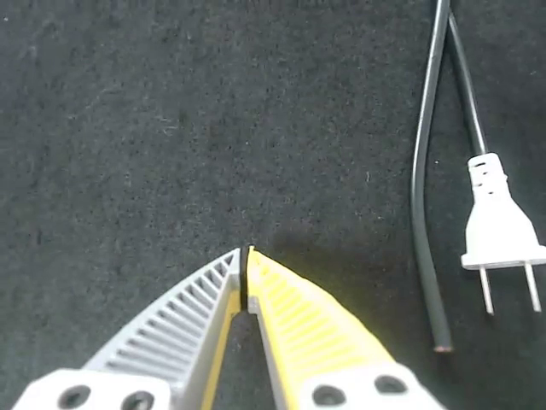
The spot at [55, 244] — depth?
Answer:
Approx. 0.146 metres
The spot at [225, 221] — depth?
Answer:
Approx. 0.144 metres
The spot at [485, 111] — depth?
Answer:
Approx. 0.144 metres
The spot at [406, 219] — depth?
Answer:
Approx. 0.140 metres
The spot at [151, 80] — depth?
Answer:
Approx. 0.153 metres
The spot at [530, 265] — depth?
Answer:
Approx. 0.127 metres
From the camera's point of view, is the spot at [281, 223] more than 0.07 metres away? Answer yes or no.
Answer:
Yes
